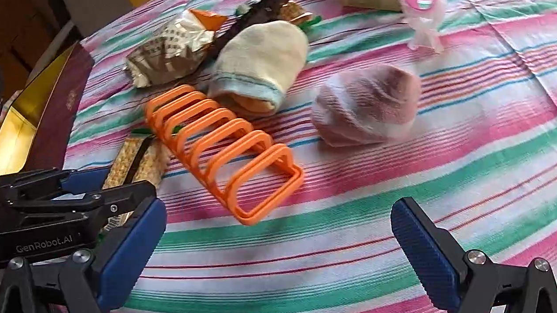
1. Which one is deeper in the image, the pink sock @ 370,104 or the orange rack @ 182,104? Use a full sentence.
In terms of distance to the camera, between the orange rack @ 182,104 and the pink sock @ 370,104 the larger belongs to the orange rack.
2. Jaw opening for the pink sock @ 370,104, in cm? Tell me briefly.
Edge to edge, the pink sock @ 370,104 spans 4.0 cm.
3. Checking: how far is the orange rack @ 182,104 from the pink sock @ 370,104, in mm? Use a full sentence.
The orange rack @ 182,104 and the pink sock @ 370,104 sit about 134 mm from each other.
